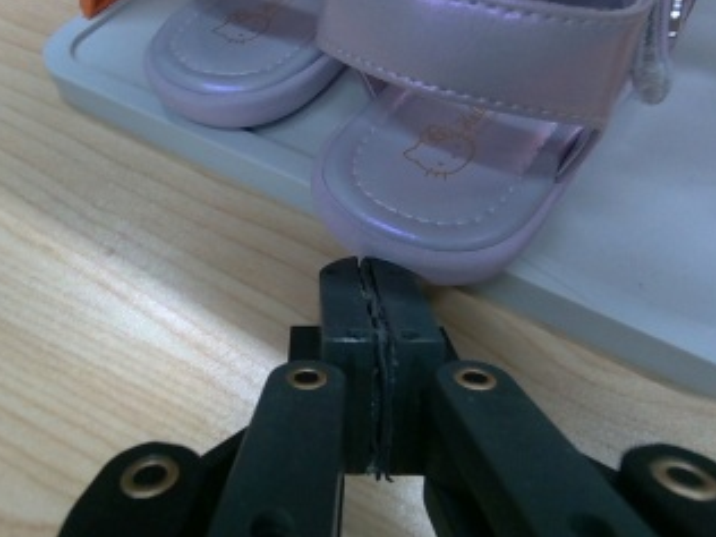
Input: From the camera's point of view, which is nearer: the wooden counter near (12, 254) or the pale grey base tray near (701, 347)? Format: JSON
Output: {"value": "pale grey base tray"}
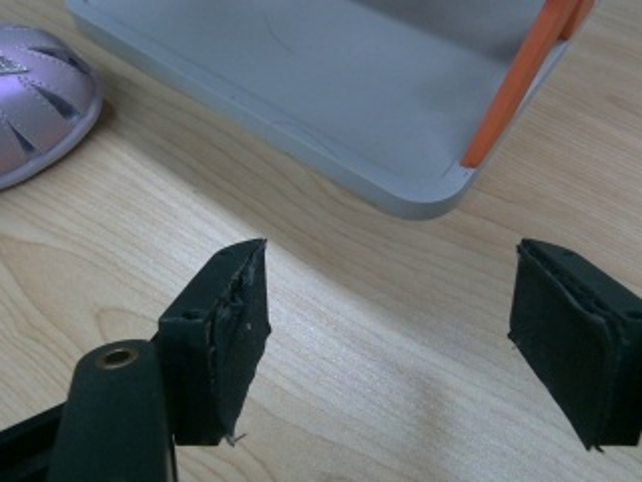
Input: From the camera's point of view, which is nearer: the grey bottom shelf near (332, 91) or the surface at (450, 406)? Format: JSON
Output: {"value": "surface at (450, 406)"}
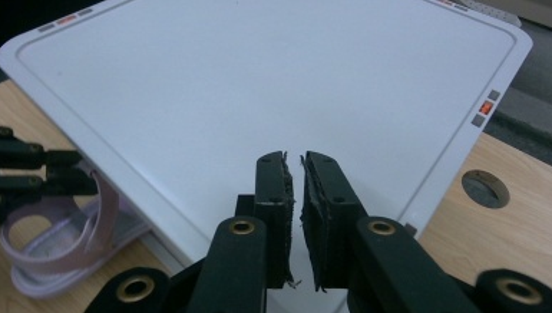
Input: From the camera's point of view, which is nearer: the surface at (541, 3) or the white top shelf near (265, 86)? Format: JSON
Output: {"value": "white top shelf near (265, 86)"}
